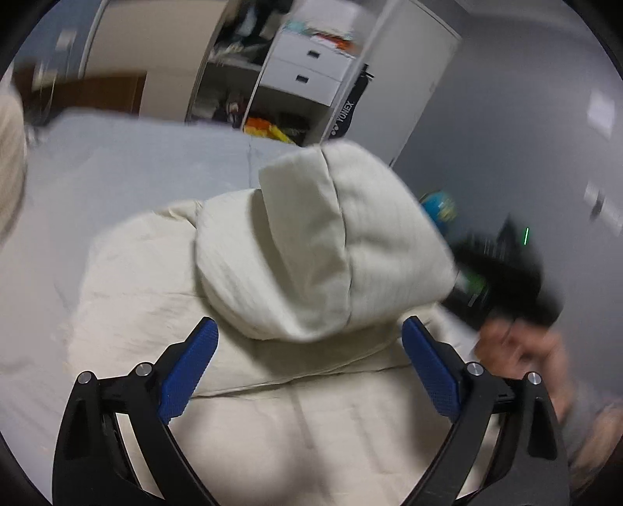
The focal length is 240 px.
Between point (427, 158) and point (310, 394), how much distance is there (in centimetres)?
217.2

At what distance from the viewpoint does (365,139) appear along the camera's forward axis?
6.587 ft

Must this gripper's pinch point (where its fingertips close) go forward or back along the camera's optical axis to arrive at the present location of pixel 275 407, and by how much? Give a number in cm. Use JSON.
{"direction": "forward", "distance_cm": 5.5}

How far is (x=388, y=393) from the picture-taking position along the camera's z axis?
0.239m

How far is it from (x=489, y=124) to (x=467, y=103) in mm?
318

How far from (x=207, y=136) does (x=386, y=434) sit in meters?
0.890

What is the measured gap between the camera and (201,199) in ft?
1.401

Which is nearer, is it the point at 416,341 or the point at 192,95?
the point at 416,341

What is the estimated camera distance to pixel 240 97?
136.8 centimetres

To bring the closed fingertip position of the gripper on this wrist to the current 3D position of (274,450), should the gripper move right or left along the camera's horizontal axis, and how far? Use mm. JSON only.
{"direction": "left", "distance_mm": 29}

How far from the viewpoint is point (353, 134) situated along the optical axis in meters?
1.950

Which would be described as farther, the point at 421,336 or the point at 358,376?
the point at 358,376

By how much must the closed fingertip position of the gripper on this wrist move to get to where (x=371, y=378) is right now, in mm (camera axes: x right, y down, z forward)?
(74, 112, 120)

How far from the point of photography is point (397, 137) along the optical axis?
202.6 cm

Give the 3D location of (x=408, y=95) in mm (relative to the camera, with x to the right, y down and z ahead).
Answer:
(917, -1487, 1718)

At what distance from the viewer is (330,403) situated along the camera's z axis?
0.211 meters

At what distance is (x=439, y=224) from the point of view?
143.9cm

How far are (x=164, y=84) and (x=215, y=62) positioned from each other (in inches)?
15.57

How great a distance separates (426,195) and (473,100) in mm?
1033

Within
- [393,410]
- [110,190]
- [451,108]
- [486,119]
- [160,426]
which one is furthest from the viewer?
[451,108]

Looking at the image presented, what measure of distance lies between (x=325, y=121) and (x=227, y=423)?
163.0 centimetres

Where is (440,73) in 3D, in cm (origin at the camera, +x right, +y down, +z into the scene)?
(126.5, -176.5, 154.1)

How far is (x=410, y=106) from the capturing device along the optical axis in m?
1.795

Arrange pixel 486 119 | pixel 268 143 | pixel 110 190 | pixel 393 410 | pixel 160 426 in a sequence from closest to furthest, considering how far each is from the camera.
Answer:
pixel 160 426
pixel 393 410
pixel 110 190
pixel 268 143
pixel 486 119

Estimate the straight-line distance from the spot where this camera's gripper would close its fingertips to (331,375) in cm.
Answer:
14.5

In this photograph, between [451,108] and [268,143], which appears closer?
[268,143]

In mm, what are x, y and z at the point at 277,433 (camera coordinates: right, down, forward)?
(-28, 156, 164)
